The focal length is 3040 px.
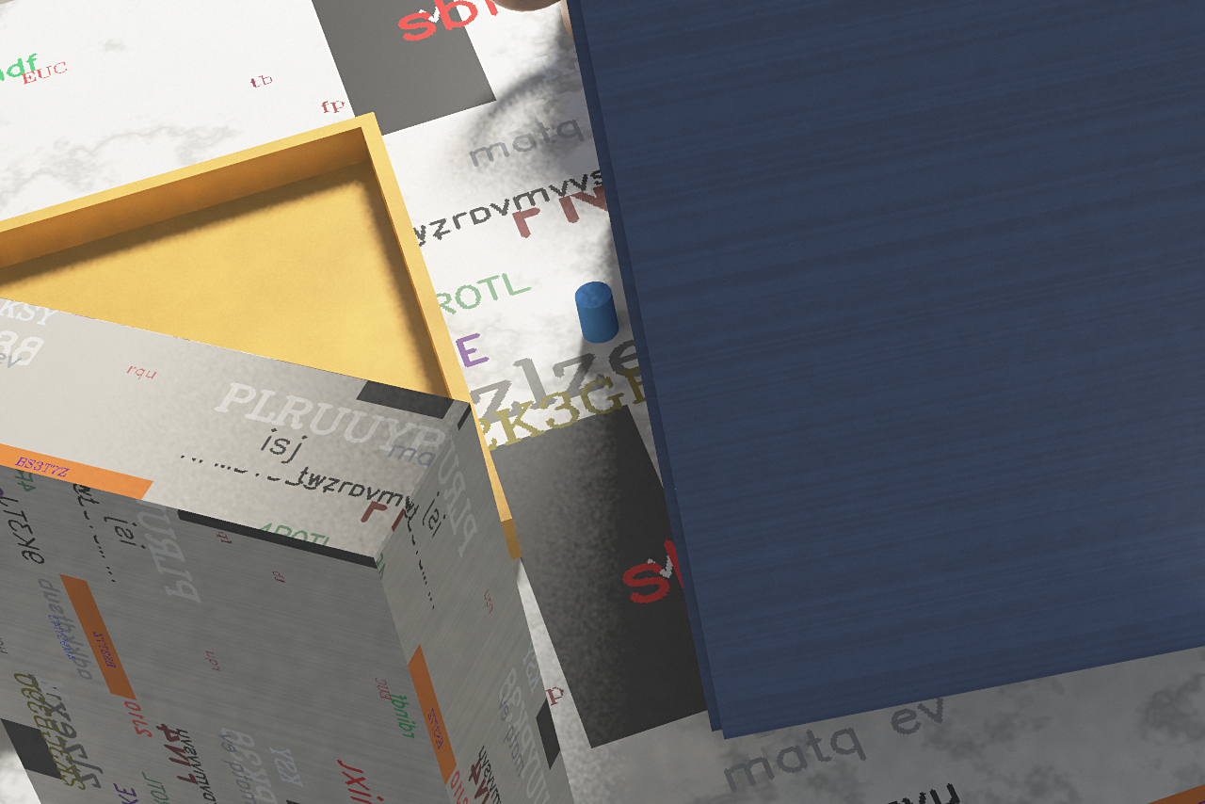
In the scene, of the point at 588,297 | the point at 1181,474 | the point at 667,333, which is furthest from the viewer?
the point at 588,297

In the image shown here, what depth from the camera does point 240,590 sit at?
0.835 m

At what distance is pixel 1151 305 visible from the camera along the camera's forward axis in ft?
2.893

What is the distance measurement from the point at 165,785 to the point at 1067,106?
0.348 m

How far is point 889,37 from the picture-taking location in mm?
797

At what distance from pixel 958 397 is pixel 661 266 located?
110 millimetres

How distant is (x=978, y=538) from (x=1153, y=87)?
181mm

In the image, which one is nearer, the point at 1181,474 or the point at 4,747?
the point at 1181,474

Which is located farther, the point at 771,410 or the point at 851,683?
the point at 851,683

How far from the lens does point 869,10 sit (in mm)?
789

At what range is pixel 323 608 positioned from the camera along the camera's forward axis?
2.705 ft

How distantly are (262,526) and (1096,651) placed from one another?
1.038 feet

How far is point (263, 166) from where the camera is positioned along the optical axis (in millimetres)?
1209

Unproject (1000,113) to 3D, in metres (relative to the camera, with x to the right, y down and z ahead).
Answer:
(0.107, -0.078, 0.821)

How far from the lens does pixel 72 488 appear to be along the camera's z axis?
832 millimetres

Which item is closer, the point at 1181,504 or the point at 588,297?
the point at 1181,504

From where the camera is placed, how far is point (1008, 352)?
2.914 feet

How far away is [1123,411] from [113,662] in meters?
0.310

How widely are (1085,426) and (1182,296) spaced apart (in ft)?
0.184

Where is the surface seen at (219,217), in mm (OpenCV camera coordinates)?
(-152, -73, 1210)

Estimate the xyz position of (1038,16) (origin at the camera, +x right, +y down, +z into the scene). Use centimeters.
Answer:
(11.5, -10.1, 79.8)

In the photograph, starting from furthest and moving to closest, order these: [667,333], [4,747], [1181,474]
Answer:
[4,747] > [1181,474] > [667,333]

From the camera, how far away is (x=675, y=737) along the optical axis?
1.006 m
